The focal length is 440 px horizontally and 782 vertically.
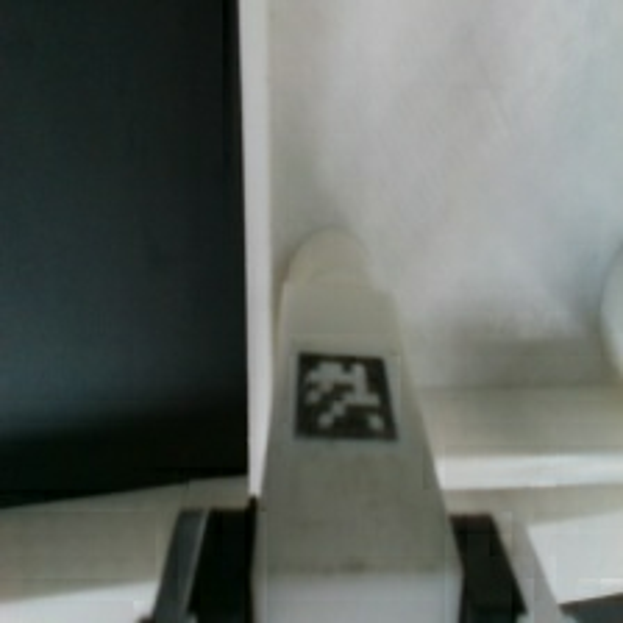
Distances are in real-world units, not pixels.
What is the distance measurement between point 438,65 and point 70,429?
0.146 meters

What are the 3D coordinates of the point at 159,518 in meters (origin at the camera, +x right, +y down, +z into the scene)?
(-0.052, 0.040, 0.147)

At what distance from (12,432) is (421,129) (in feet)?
0.510

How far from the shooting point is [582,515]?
14.6cm

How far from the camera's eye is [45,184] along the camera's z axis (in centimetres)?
14.1

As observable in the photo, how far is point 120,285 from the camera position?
0.490ft

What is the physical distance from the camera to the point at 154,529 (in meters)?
0.136

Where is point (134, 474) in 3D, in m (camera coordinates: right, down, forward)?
(-0.067, 0.035, 0.164)

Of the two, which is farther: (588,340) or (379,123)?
(588,340)

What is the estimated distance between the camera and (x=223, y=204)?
146mm

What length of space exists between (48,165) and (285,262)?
0.252 feet

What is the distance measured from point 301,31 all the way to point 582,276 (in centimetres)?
11.2

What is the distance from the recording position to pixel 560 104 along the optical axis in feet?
0.478

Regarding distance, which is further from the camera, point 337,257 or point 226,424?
point 226,424

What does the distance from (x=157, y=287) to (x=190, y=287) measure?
0.011m

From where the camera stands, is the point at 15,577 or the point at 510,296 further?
the point at 510,296

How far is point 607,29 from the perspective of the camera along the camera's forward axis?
0.141m

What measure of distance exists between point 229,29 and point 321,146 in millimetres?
35

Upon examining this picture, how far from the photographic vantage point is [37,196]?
5.57 inches

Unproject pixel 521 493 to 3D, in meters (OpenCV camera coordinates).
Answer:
(0.068, 0.035, 0.147)

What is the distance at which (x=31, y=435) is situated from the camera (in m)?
0.158
